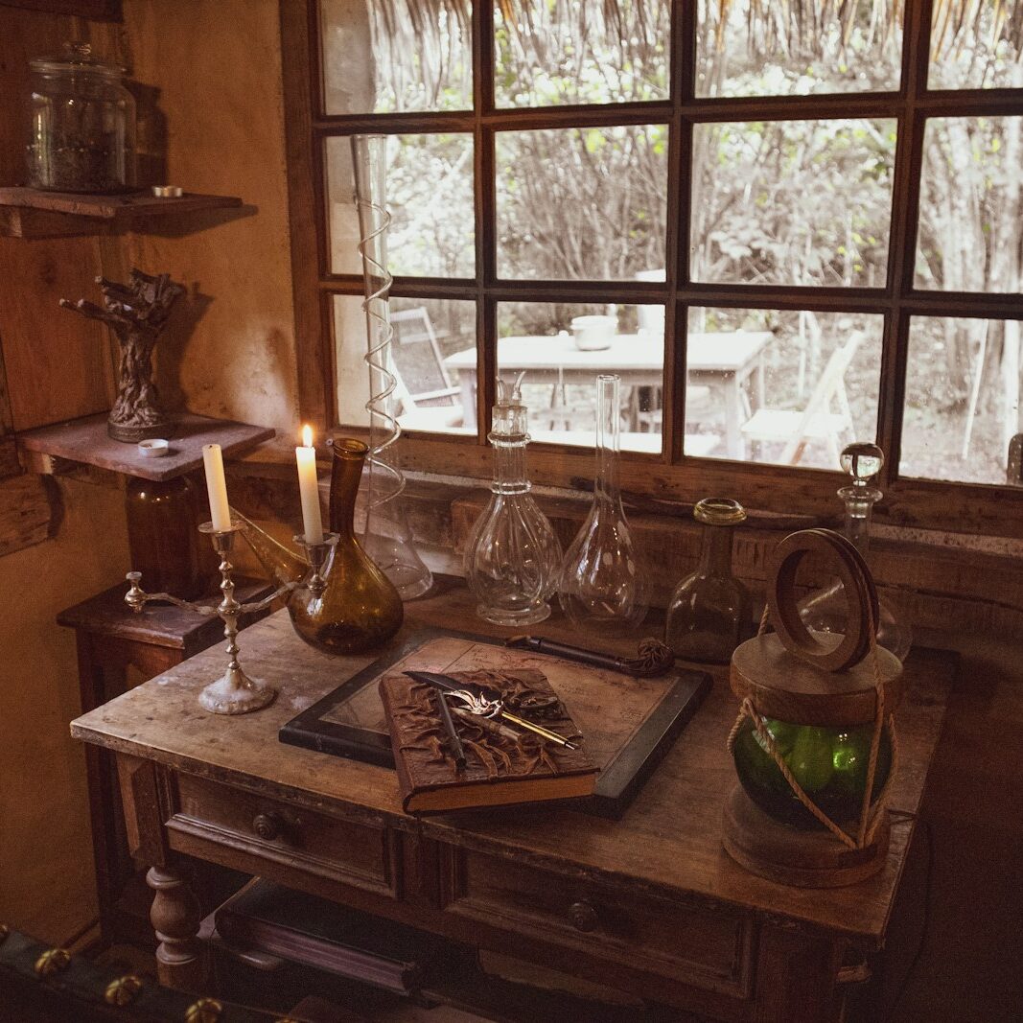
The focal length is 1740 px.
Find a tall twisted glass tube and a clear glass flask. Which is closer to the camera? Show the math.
Tall twisted glass tube: at (381, 377), depth ≈ 231.3 cm
Clear glass flask: at (605, 540), depth ≈ 203.5 cm
Compare the depths: 203.5 < 231.3
Closer: clear glass flask
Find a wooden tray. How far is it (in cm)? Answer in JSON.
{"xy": [585, 693], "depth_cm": 188.6}
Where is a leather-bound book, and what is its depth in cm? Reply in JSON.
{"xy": [329, 937], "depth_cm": 192.7}
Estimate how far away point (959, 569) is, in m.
1.987
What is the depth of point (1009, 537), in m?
2.012
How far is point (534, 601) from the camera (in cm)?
211.6
